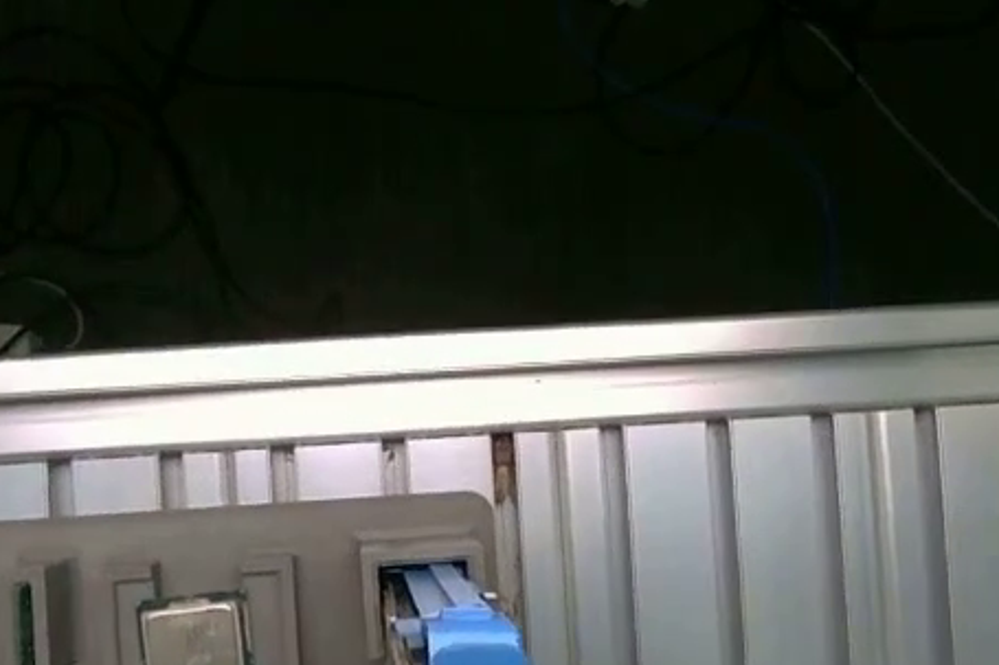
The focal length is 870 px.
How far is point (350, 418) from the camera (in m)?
0.31
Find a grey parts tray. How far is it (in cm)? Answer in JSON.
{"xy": [18, 611], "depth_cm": 27.2}
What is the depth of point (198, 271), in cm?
114.5
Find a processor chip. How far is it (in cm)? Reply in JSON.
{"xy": [194, 635], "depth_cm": 28.8}
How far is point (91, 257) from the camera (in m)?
1.14
